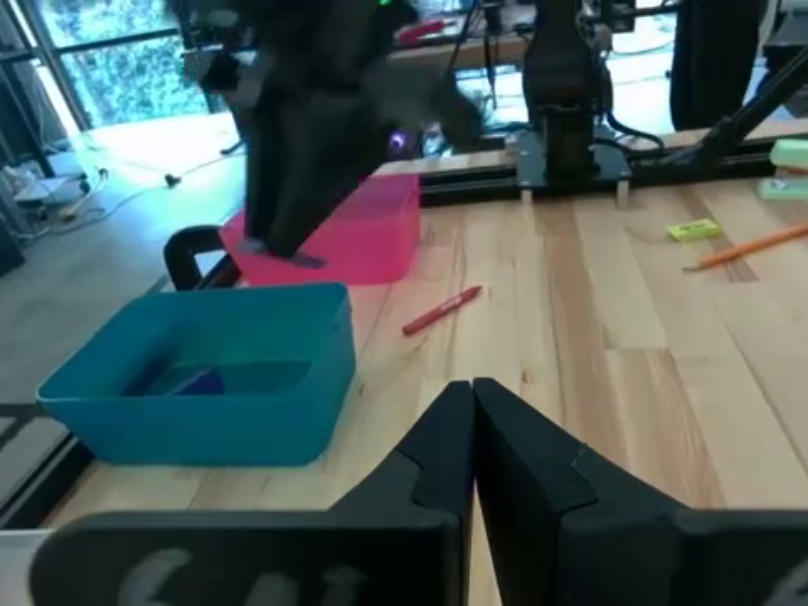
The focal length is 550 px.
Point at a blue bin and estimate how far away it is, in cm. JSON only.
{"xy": [256, 337], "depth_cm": 43.4}
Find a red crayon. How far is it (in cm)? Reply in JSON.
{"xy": [430, 318], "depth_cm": 45.5}
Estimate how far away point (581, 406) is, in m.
0.350
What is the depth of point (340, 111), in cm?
24.5
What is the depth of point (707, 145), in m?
0.592
